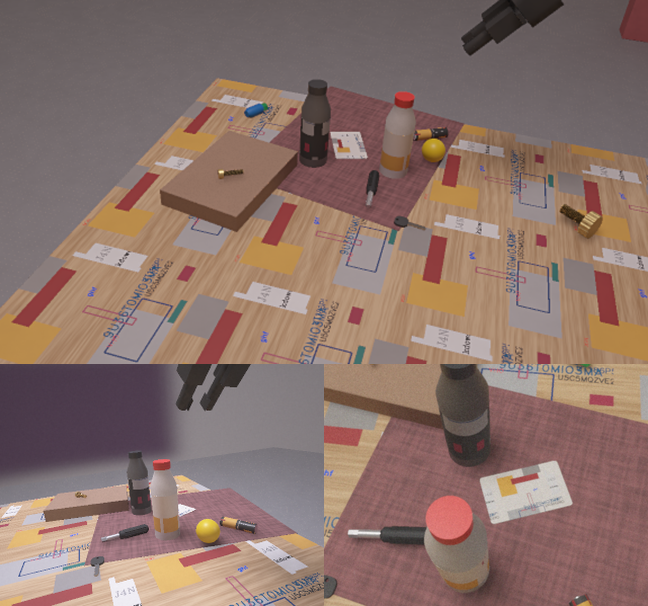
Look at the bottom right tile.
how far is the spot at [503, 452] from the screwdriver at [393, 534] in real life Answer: 14.8 centimeters
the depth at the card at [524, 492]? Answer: 40.8 centimeters
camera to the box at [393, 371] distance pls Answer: 44.8 centimeters
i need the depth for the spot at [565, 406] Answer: 45.5 centimeters
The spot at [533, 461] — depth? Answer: 42.5 centimeters
